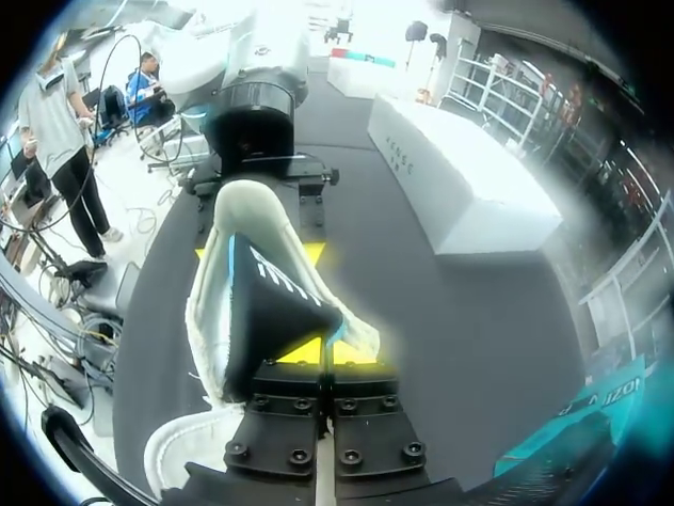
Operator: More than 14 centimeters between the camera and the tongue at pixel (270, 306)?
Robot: Nope
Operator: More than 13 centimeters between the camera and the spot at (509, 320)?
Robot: Yep
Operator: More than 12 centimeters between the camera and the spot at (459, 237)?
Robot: Yep
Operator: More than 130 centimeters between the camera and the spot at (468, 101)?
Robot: Yep
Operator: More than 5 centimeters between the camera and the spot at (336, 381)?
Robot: Yep
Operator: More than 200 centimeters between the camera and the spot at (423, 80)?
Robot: Yep
